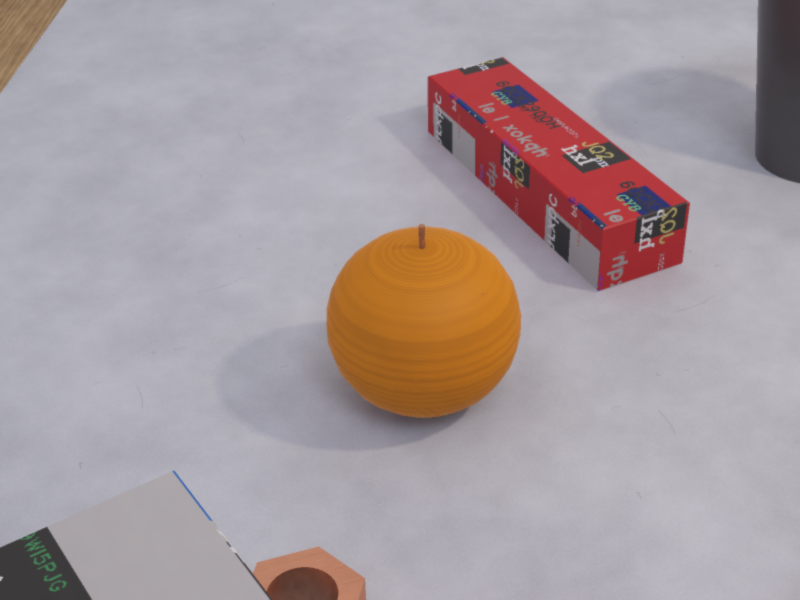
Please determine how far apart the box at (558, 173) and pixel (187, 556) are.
~0.387 m.
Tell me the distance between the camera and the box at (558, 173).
~0.632 m.
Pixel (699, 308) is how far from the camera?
~0.603 m.
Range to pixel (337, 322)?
~0.519 m.
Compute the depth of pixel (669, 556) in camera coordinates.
~0.483 m.
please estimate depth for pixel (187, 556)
~0.283 m.
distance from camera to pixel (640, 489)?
~0.511 m.
